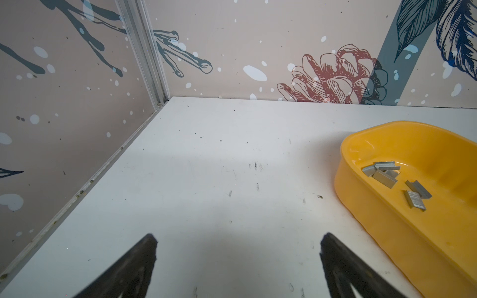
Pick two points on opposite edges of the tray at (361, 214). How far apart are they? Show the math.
True size: about 18.0 cm
Edge pixels: (405, 121), (405, 276)
Size in pixels = 276 - 121 = 155 px
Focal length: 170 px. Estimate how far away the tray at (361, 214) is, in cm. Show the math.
Depth = focal length * true size / size in pixels = 170 * 18.0 / 155 = 19.7 cm
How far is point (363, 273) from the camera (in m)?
0.066
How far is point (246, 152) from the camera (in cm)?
29.1
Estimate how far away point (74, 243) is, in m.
0.190
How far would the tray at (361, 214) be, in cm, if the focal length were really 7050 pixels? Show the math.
Depth = focal length * true size / size in pixels = 7050 * 18.0 / 155 = 818.7 cm
